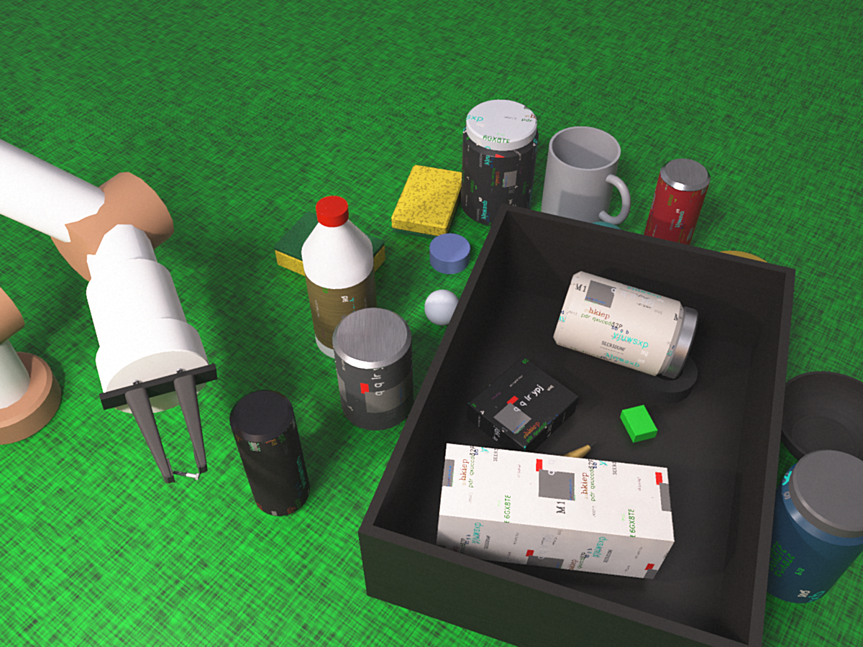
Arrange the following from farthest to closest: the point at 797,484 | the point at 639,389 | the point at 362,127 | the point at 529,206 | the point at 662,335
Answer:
1. the point at 362,127
2. the point at 529,206
3. the point at 639,389
4. the point at 662,335
5. the point at 797,484

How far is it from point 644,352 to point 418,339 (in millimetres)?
245

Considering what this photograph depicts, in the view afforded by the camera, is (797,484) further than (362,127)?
No

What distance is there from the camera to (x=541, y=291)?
37.83 inches

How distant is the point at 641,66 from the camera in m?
1.276

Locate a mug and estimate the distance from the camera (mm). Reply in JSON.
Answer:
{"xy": [580, 184], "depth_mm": 978}

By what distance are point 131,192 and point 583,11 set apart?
90.0 centimetres

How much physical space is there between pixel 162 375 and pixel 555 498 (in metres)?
0.334

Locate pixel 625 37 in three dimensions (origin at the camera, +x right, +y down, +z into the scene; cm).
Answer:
(30.4, -44.8, 132.8)

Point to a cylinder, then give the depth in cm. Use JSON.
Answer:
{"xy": [449, 253], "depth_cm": 98.6}

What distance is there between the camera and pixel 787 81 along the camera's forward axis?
124.9cm

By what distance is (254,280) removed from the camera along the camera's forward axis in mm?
988

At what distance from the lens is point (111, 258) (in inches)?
28.25

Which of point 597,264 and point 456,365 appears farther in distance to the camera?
point 597,264

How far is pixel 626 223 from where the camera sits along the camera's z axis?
1.051m

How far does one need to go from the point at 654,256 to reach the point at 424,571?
40.7 cm

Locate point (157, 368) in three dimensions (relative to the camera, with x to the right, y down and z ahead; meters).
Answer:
(-0.215, 0.035, 0.665)

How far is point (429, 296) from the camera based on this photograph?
0.926m

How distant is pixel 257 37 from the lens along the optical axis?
1.330 metres
